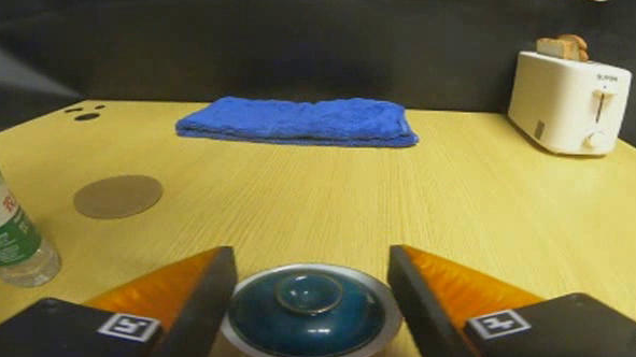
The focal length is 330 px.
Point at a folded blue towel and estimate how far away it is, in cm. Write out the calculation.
Position in the image: (296, 123)
Opposite edges: (182, 119), (409, 123)
Size in pixels = √((409 - 182)² + (123 - 119)²) = 227 px
Real size ≈ 32.4 cm
Depth = focal length × real size / size in pixels = 330 × 32.4 / 227 = 47.1 cm
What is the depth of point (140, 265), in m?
0.20
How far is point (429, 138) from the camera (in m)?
0.44
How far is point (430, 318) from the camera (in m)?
0.09
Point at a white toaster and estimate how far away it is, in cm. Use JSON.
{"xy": [568, 102], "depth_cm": 32.8}
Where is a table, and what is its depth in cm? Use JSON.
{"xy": [535, 204], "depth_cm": 26.6}
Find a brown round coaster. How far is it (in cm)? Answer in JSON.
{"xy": [116, 195], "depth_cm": 29.0}
